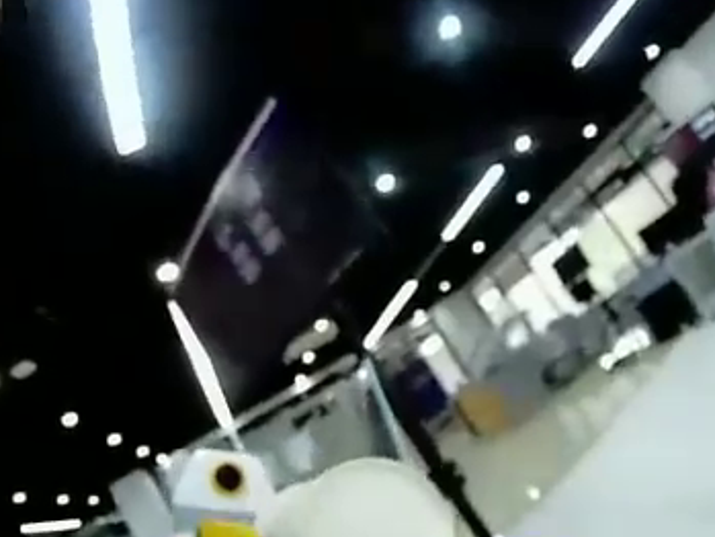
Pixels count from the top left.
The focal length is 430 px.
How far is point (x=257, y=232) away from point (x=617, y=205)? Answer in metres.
5.217
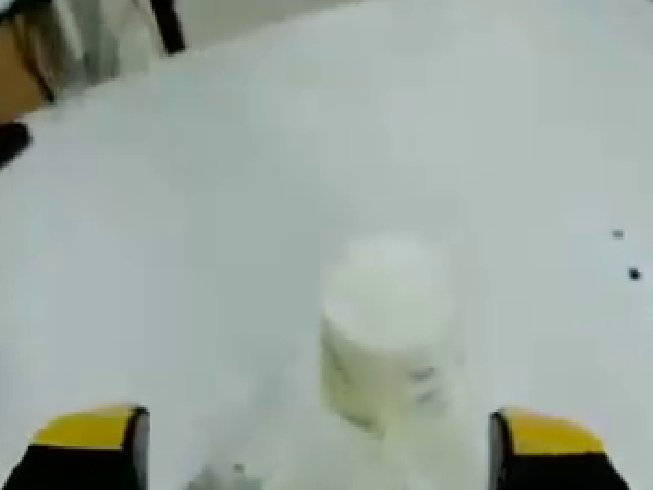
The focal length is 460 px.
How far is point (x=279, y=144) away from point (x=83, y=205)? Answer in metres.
0.169
